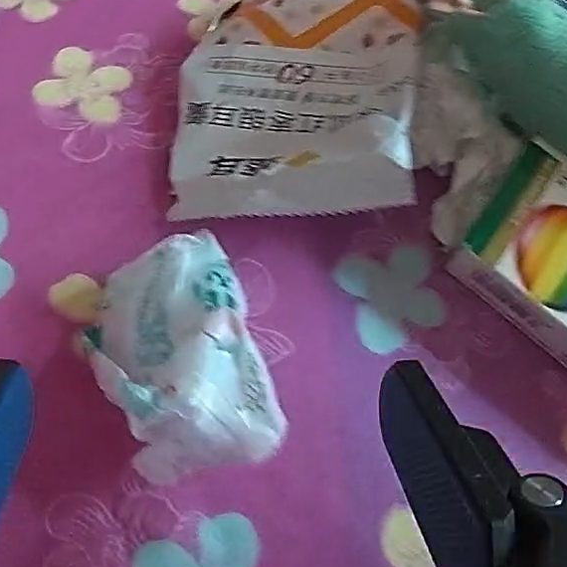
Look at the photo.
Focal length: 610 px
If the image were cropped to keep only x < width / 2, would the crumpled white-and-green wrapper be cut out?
no

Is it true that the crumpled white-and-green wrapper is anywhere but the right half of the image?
yes

